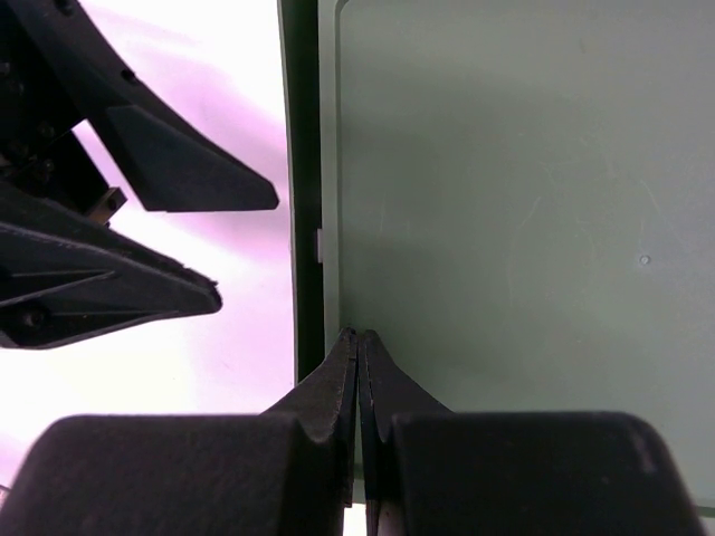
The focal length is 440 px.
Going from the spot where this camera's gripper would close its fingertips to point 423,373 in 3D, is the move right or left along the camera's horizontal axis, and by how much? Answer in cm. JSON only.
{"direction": "right", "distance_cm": 2.3}

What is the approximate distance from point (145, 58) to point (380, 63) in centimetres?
32.8

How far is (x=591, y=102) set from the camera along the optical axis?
12.9cm

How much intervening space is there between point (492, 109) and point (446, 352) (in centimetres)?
7.9

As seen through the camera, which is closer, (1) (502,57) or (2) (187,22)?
(1) (502,57)

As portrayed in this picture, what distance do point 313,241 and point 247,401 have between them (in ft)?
1.001

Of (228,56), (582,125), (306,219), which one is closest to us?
(582,125)

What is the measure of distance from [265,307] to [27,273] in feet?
0.789

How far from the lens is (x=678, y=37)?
12.3 cm

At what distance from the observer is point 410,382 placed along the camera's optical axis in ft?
0.315

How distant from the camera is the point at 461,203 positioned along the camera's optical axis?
0.460 ft

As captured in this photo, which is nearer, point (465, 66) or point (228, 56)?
point (465, 66)

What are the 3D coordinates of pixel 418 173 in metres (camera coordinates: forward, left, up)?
(0.141, -0.017, 0.032)

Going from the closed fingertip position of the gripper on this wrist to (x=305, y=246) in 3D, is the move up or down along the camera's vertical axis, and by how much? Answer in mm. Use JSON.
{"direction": "up", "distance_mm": 31}

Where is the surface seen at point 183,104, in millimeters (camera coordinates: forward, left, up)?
(374, 156, 145)

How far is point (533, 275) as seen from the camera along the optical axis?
139 millimetres

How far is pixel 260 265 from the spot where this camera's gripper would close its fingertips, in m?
0.256

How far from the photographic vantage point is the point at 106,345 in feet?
1.408

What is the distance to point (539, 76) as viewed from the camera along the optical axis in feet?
0.427

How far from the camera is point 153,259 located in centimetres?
15.3

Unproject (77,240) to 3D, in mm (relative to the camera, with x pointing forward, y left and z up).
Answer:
(145, 96, 11)

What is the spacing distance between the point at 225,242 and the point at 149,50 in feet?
0.575

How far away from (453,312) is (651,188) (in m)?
0.070

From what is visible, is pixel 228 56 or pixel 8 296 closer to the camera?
pixel 8 296

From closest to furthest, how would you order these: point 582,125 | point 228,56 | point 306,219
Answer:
1. point 582,125
2. point 306,219
3. point 228,56

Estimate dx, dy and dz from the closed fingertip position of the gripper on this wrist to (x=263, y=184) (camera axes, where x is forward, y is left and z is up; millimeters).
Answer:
(54, 45, 63)

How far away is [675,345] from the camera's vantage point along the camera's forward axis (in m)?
0.136
